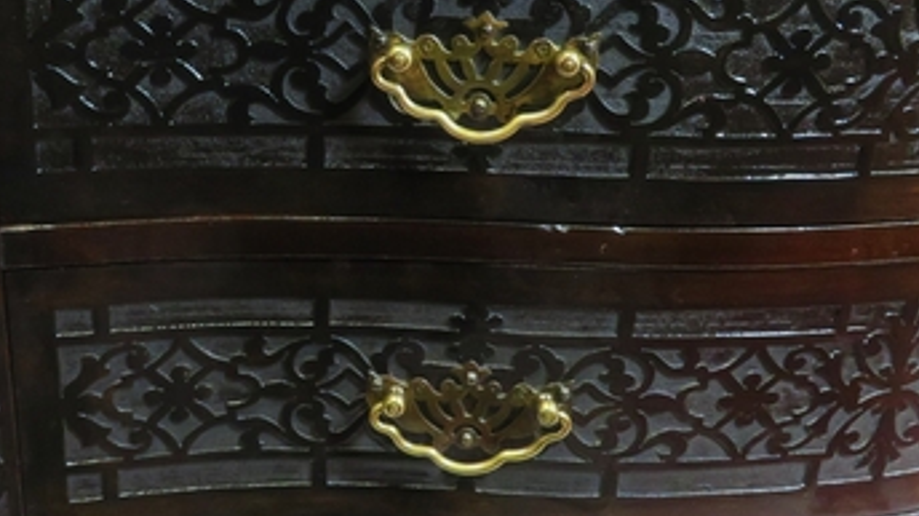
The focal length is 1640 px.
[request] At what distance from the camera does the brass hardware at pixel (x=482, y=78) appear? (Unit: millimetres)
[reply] ~761 mm
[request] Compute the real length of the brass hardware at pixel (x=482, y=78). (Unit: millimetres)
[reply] ~103 mm
